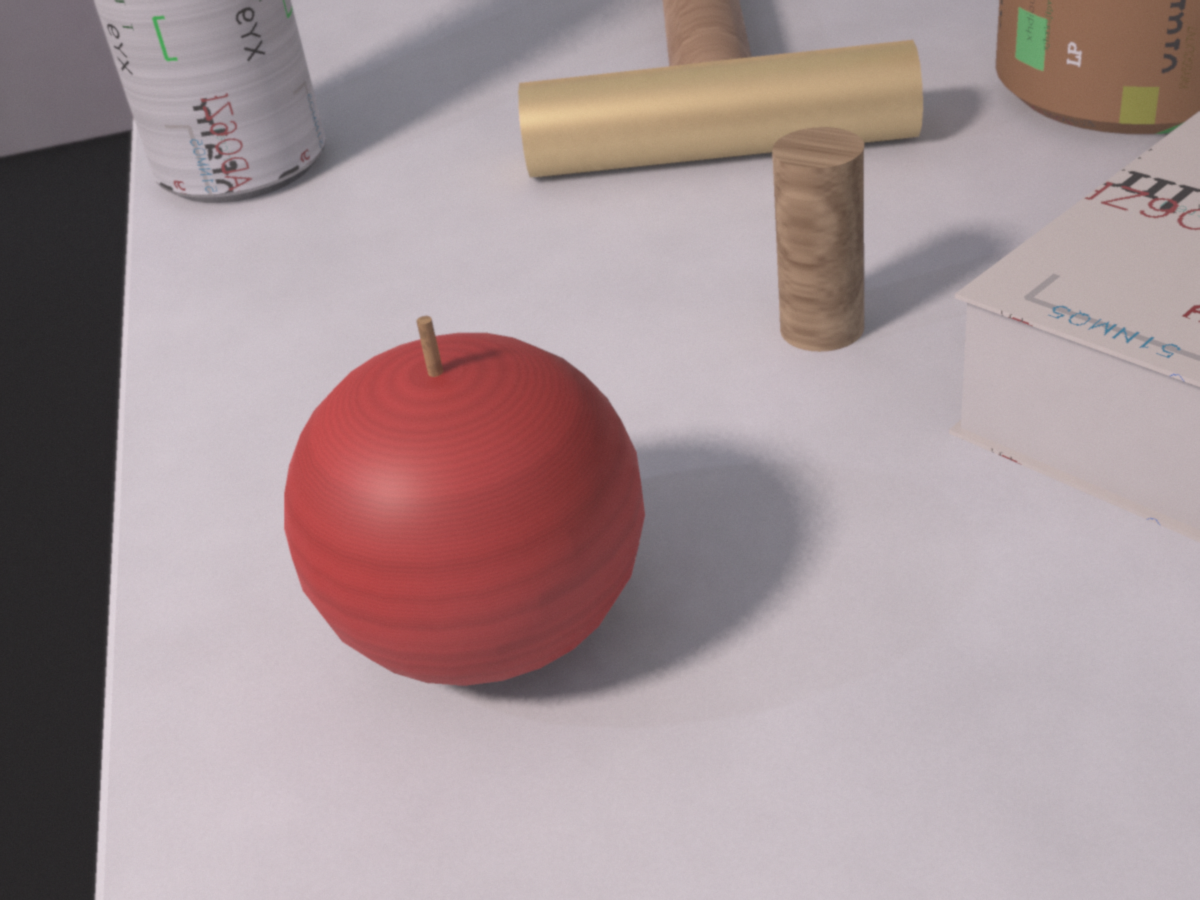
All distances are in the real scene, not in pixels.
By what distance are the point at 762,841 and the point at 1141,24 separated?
9.85 inches

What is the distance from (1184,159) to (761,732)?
6.40 inches

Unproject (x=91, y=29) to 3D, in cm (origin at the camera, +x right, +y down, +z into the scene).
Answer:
(-94.1, -77.8, 261.6)

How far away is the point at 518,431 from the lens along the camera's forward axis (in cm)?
22.2

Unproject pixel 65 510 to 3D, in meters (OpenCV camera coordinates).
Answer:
(-0.681, 0.077, 1.801)

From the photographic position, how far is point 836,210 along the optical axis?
0.30 m

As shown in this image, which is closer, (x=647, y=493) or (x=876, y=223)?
(x=647, y=493)

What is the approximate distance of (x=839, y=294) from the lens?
31.4 centimetres

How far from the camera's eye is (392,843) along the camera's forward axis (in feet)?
0.75

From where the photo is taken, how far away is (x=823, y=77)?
385 mm

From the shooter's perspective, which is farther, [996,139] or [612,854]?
[996,139]

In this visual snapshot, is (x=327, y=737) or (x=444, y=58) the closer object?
(x=327, y=737)

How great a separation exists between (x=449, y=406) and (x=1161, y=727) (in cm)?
12.6

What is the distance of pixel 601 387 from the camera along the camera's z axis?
0.32 metres

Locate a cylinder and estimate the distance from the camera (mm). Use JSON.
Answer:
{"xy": [820, 237], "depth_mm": 305}

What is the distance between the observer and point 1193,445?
0.831ft

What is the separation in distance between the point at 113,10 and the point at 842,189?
0.698 feet

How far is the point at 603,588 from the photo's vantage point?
0.763 feet
